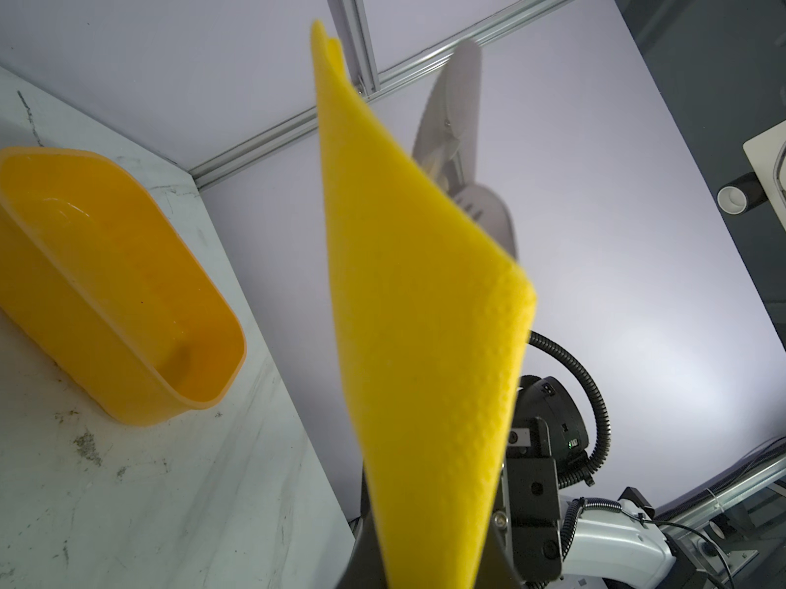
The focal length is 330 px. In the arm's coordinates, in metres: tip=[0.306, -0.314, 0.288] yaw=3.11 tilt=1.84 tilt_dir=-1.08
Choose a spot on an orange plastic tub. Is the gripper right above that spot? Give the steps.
Orange plastic tub: pixel (82, 260)
Spot straight below the gripper: below the picture
Offset right in the picture ≈ -0.261 m
Offset up in the picture ≈ 0.228 m
Picture right, in the arm's axes = (cos(yaw), sin(yaw)) = (cos(3.11), sin(3.11)) = (-1.000, 0.032)
Picture up, in the arm's axes = (-sin(yaw), cos(yaw)) = (-0.032, -1.000)
Move = offset right * picture right + offset up * picture up = -0.261 * (-1.000, 0.032) + 0.228 * (-0.032, -1.000) = (0.254, -0.236) m
New position = tip + move = (0.306, -0.314) + (0.254, -0.236) = (0.560, -0.550) m
Distance to move = sqrt(0.254^2 + (-0.236)^2) = 0.347 m
Lined up (within 0.02 m)? 0.347 >= 0.02, so no
